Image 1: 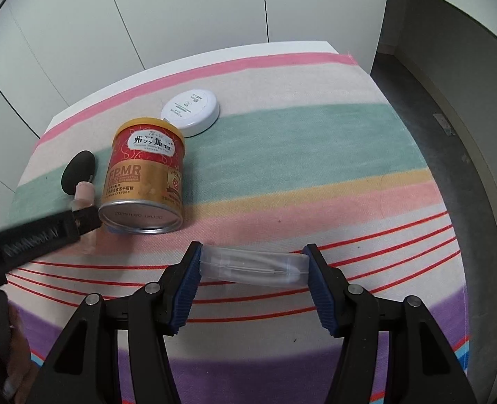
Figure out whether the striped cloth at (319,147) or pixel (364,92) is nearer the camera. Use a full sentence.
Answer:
The nearer to the camera, of pixel (364,92) and the striped cloth at (319,147), is the striped cloth at (319,147).
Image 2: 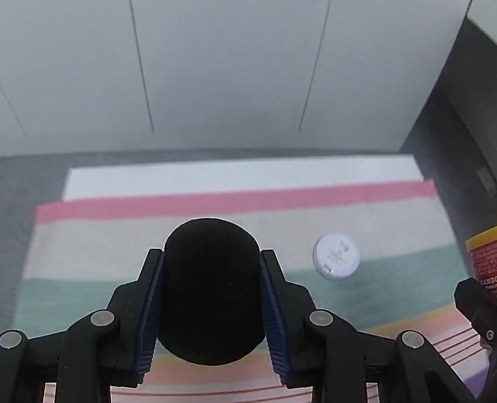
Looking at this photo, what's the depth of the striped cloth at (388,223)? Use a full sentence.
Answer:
The striped cloth at (388,223) has a depth from the camera of 41.0 cm.
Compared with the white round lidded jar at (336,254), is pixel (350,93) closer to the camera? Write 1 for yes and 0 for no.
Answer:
0
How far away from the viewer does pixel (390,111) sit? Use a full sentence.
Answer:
Pixel (390,111) sits 94.6 cm from the camera.
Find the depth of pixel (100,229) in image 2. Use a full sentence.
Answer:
The estimated depth of pixel (100,229) in image 2 from the camera is 36.0 cm.
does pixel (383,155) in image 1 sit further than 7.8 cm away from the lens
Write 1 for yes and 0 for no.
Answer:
1
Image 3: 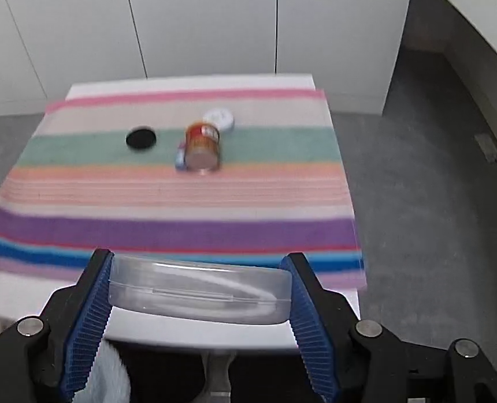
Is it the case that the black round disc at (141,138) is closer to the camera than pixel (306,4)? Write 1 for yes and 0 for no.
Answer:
1
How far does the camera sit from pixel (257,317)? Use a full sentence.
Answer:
The camera depth at pixel (257,317) is 11.6 cm.
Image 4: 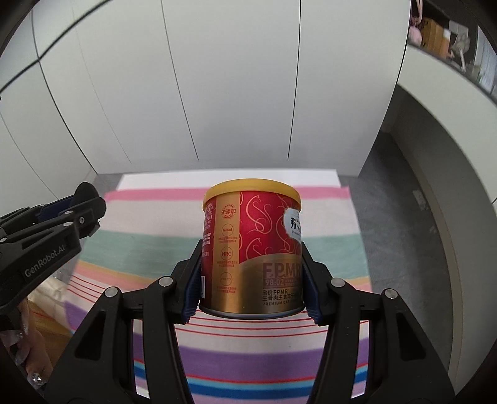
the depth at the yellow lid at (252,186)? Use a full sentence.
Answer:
In this image, the depth of the yellow lid at (252,186) is roughly 9.2 cm.
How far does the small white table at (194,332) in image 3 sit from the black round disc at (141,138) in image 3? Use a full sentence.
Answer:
The real-world distance between the black round disc at (141,138) in image 3 and the small white table at (194,332) in image 3 is approximately 35.6 cm.
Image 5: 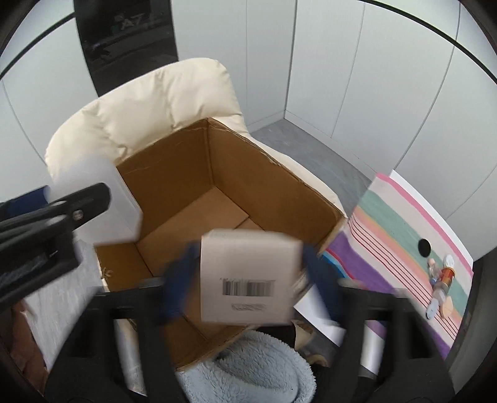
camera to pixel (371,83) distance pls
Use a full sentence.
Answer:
From the viewpoint of this photo, pixel (371,83) is 61.8 cm away.
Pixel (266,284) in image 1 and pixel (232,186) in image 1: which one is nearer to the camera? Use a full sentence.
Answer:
Out of pixel (266,284) in image 1 and pixel (232,186) in image 1, closest to the camera is pixel (266,284) in image 1.
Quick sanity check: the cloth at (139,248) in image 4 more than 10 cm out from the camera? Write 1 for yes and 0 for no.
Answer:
1
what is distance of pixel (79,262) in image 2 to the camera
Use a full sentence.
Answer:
The estimated depth of pixel (79,262) in image 2 from the camera is 33.3 cm.
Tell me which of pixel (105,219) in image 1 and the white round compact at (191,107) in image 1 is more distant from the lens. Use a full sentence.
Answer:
Of pixel (105,219) in image 1 and the white round compact at (191,107) in image 1, the more distant from the viewpoint is the white round compact at (191,107) in image 1.
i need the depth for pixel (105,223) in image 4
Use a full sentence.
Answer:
By my estimate, pixel (105,223) in image 4 is 35.1 cm from the camera.
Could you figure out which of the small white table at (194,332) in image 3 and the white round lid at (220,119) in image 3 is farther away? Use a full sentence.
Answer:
Measured from the camera, the farther of the small white table at (194,332) in image 3 and the white round lid at (220,119) in image 3 is the white round lid.
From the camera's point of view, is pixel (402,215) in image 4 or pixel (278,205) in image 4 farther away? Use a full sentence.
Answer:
Out of pixel (278,205) in image 4 and pixel (402,215) in image 4, the one further from the camera is pixel (402,215) in image 4.
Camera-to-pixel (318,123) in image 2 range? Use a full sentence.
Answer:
By my estimate, pixel (318,123) in image 2 is 97.8 cm from the camera.
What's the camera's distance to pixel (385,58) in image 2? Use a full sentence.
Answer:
Looking through the camera, pixel (385,58) in image 2 is about 76.3 cm away.
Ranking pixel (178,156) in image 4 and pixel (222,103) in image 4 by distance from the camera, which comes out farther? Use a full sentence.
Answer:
Measured from the camera, the farther of pixel (178,156) in image 4 and pixel (222,103) in image 4 is pixel (178,156) in image 4.
